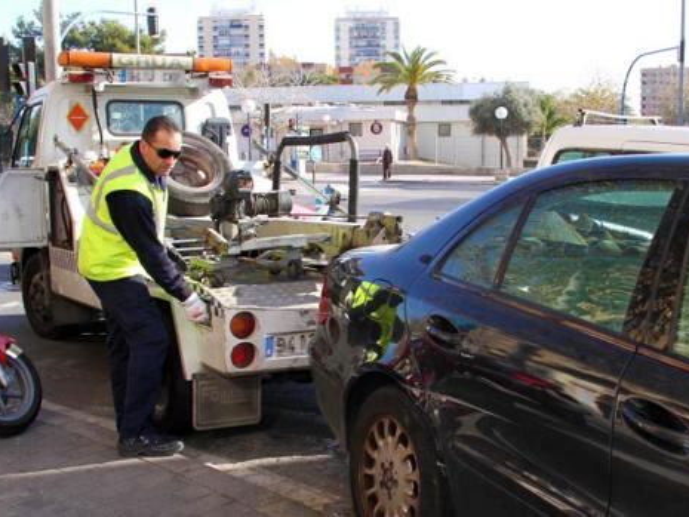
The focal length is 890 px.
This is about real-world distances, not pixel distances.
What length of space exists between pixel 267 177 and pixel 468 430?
6.01 m

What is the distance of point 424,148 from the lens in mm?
60383

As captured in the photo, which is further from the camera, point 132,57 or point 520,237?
point 132,57

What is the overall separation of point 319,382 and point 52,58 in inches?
490

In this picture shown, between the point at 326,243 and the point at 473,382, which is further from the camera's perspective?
the point at 326,243

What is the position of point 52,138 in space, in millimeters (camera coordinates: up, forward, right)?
(1048, 7812, -2548)

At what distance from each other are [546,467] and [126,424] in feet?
9.49

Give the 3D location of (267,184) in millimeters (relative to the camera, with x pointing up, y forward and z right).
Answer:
(679, 8170, -706)

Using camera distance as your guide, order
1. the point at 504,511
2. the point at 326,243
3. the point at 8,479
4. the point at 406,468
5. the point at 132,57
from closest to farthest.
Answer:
the point at 504,511 < the point at 406,468 < the point at 8,479 < the point at 326,243 < the point at 132,57

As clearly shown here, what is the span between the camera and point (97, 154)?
25.5ft

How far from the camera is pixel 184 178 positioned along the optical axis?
7454 mm

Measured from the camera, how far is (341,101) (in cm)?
7177

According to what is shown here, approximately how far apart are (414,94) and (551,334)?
5063 centimetres

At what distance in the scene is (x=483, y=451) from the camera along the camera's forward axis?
2.88 metres

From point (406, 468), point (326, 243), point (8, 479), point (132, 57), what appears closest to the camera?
point (406, 468)

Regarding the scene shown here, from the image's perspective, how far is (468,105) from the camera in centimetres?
5615

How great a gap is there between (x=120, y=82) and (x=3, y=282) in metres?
4.72

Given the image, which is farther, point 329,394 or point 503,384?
point 329,394

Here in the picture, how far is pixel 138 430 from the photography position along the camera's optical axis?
4884 millimetres

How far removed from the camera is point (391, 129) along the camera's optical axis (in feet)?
186

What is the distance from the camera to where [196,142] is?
7.54 m

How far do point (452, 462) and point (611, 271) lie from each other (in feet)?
2.82

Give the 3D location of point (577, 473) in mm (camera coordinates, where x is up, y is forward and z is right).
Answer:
(-610, 2512, 660)
